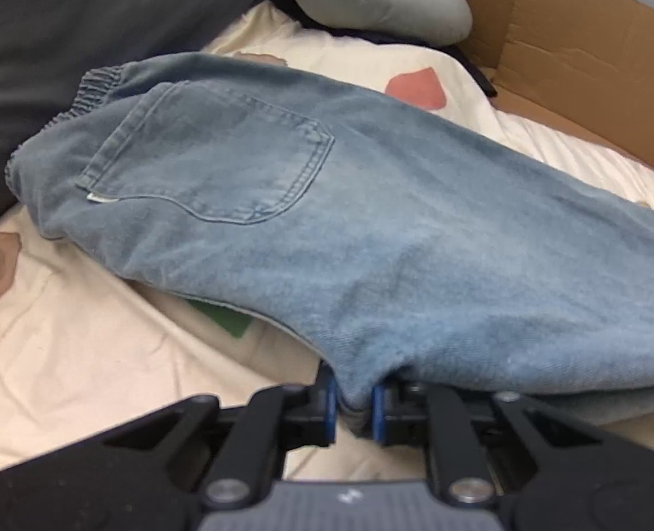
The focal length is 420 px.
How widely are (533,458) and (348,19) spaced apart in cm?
42.6

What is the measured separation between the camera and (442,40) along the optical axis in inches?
16.17

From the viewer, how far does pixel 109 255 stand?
20.7 centimetres

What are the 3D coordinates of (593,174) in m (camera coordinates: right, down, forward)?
(0.261, -0.091, 0.338)

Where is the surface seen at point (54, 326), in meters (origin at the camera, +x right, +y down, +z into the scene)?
(-0.175, 0.038, 0.221)

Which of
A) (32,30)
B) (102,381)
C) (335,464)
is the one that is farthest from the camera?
(32,30)

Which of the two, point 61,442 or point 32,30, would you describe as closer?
point 61,442

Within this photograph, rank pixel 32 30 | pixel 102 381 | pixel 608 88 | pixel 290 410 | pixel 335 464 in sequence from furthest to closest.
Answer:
pixel 608 88 → pixel 32 30 → pixel 102 381 → pixel 335 464 → pixel 290 410

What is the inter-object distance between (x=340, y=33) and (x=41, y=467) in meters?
0.450

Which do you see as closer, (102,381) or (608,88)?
(102,381)

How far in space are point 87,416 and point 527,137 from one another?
43.8 centimetres

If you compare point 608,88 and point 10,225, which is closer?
point 10,225

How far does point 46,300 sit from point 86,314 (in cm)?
4.2

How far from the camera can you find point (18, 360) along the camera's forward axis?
7.87 inches

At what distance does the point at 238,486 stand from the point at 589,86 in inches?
22.40

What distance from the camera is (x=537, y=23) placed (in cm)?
41.3

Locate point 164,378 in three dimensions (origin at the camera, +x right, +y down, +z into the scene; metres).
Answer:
(-0.086, 0.059, 0.198)

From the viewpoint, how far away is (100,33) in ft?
0.936

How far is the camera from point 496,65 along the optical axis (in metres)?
0.493

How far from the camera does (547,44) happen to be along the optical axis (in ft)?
1.386

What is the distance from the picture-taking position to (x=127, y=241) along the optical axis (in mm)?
204

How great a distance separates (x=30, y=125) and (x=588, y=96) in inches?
24.51

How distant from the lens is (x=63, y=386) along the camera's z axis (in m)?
0.192
